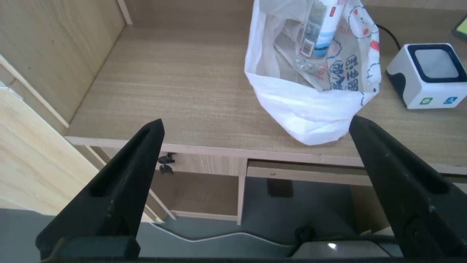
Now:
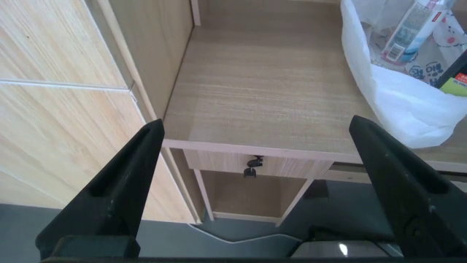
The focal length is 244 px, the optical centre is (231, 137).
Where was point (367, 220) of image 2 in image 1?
[330, 217]
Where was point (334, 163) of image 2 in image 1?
[248, 159]
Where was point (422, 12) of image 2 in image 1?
[319, 7]
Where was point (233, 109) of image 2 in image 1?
[144, 106]
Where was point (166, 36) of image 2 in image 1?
[70, 35]
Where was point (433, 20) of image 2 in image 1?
[330, 15]
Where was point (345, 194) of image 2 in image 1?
[310, 192]
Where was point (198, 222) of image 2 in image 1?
[159, 221]
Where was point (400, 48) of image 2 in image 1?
[310, 44]
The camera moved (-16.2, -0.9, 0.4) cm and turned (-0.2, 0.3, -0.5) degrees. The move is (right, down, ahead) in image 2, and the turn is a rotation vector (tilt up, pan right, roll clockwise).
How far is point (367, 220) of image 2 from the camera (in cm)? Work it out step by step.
In image 1: (330, 217)
Lens distortion: small
Corrected for the turn = (330, 217) rotated by (0.2, -0.3, 0.5) degrees = (328, 217)
Parallax in x = 328 − 367 = -39 px
Pixels from centre = 328 − 231 = 97 px
Depth = (focal length × move right − pixels from centre × move ahead) / parallax = (244 × (-16.2) − 97 × 0.4) / (-39) = (-3952.8 − 38.8) / (-39) = -3991.6 / (-39) = 102.3 cm
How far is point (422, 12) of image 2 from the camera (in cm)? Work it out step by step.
In image 1: (319, 7)
Lens distortion: small
Corrected for the turn = (319, 7) rotated by (0.2, -0.3, 0.5) degrees = (319, 7)
Parallax in x = 319 − 422 = -103 px
Pixels from centre = 319 − 231 = 88 px
Depth = (focal length × move right − pixels from centre × move ahead) / parallax = (244 × (-16.2) − 88 × 0.4) / (-103) = (-3952.8 − 35.2) / (-103) = -3988 / (-103) = 38.7 cm
